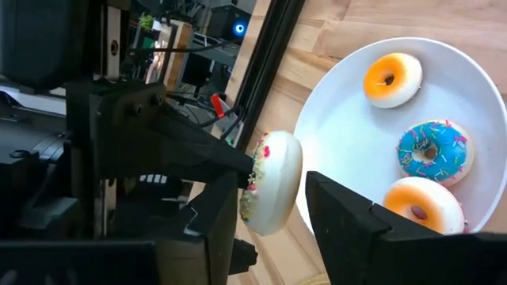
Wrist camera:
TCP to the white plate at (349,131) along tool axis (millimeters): 158
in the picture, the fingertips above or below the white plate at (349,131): below
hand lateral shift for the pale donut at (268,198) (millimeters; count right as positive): -4
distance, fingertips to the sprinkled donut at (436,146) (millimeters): 141
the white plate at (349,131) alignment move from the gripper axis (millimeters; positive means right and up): (91, -29)
